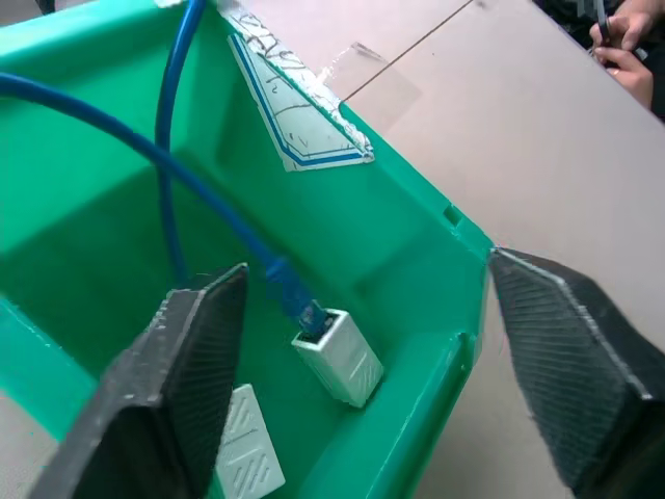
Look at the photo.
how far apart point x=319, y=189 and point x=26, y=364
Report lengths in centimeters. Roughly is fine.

11 cm

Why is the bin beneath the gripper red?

The bin is green, not red.

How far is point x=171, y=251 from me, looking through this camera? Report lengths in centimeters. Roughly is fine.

15 cm

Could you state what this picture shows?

The picture shows a robotic or hand-held gripper above an open plastic bin containing blue cabling and white rectangular pieces.

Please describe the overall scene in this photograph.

A green plastic bin rests on a pale surface, viewed from above between two dark, ridged gripper fingers. Inside the bin are white rectangular pieces, one of which has a blue cable's connector at its opening, and a torn white label clings to the bin's wall. A person's hands are partly visible in the upper right corner.

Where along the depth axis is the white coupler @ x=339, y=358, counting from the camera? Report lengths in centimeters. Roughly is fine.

16 cm

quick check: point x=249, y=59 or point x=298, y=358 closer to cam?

Point x=249, y=59

